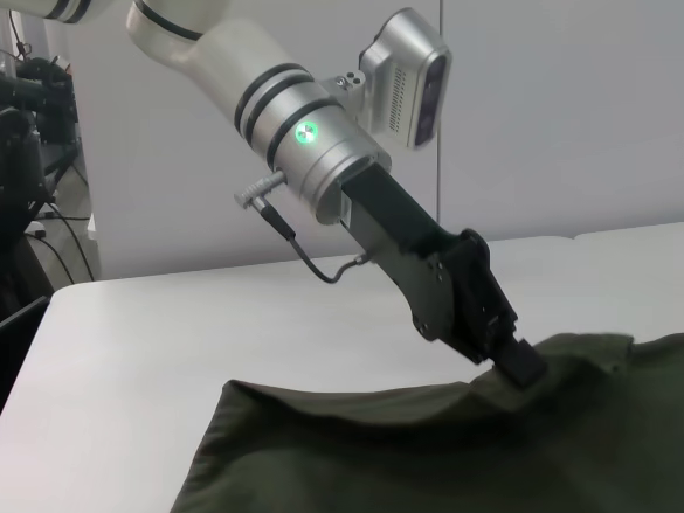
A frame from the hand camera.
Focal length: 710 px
What distance separates the shirt at [429, 460] from the camera? Measure in cm. Format: JSON
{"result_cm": 42.8}
What distance separates the point at [326, 34] from the camera? Measure in cm. Format: JSON
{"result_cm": 76.9}
What distance separates the point at [589, 292] from the camera? Measure in cm. Format: JSON
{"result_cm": 68.7}
What distance separates the point at [7, 178] from the camera? Measure in cm. Format: JSON
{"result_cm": 144.9}
What distance separates the point at [622, 251] from the camera? Measure in cm. Format: JSON
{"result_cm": 80.1}
What distance separates the point at [151, 371] from the camera? Measure in cm. Format: JSON
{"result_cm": 57.8}
Please report the distance between the lens and the point at [336, 403]. Measure in cm. Format: JSON
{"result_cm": 48.6}
